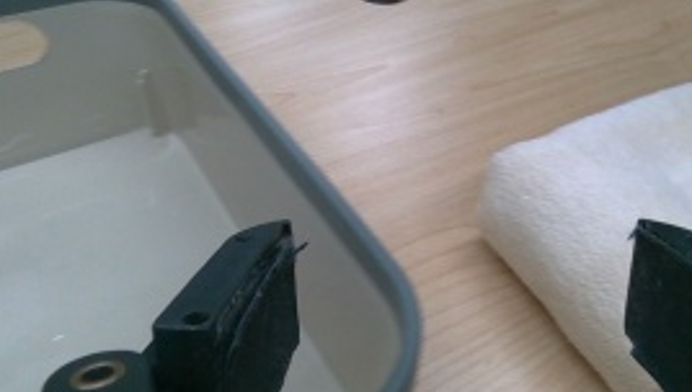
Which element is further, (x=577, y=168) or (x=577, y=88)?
(x=577, y=88)

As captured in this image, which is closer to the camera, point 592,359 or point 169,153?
point 592,359

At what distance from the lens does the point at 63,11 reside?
0.28 m

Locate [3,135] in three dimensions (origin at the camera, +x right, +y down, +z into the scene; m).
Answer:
(-0.172, -0.030, 0.302)

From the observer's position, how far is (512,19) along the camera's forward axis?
1.469 ft

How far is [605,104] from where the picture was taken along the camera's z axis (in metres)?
0.36

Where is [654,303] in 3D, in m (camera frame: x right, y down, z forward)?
(0.050, 0.017, 0.085)

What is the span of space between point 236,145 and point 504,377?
0.15m

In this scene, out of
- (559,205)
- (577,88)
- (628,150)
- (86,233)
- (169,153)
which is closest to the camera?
(559,205)

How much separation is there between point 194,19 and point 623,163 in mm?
335

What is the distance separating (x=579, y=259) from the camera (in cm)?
20.9

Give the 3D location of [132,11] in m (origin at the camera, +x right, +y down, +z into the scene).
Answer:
(-0.102, -0.089, 0.285)

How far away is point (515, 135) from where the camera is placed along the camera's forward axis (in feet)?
1.10

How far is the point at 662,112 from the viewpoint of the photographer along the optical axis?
0.27 meters

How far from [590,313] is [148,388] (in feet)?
0.60

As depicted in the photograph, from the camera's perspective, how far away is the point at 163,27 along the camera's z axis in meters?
0.28

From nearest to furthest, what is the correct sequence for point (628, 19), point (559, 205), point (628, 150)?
point (559, 205) → point (628, 150) → point (628, 19)

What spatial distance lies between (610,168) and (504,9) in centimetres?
27.3

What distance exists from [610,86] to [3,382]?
380mm

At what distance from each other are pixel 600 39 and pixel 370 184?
24.8 cm

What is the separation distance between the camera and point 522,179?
235mm

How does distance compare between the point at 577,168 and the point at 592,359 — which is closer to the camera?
the point at 592,359

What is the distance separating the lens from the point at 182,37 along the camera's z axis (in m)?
0.26
